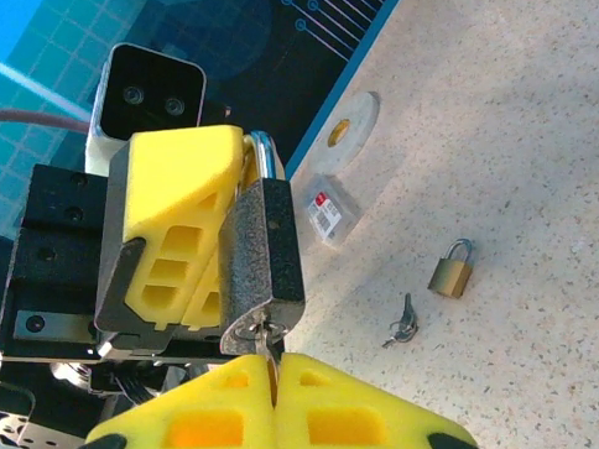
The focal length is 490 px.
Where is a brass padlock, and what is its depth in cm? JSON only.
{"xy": [452, 273], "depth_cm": 32.5}
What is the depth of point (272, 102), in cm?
75.6
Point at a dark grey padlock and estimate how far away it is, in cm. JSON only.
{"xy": [261, 286], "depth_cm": 9.3}
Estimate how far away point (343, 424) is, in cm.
7.2
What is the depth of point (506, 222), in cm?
32.0
